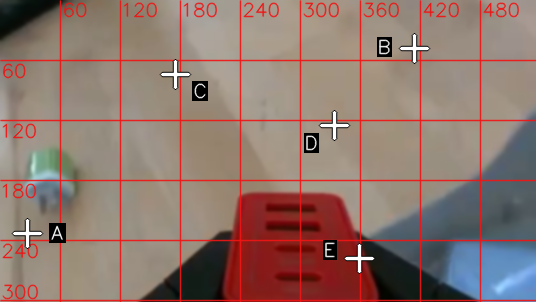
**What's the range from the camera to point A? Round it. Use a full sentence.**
The range from the camera to point A is 29 cm.

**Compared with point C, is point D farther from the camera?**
No.

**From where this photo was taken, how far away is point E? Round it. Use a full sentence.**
Seen from the camera, point E lies at a depth of 8 cm.

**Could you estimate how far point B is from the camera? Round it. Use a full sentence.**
Point B has a depth from the camera of 29 cm.

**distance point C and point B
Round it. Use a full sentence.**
A string stretched from point C to point B would measure 19 cm.

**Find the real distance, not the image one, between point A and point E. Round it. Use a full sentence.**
A string stretched from point A to point E would measure 30 cm.

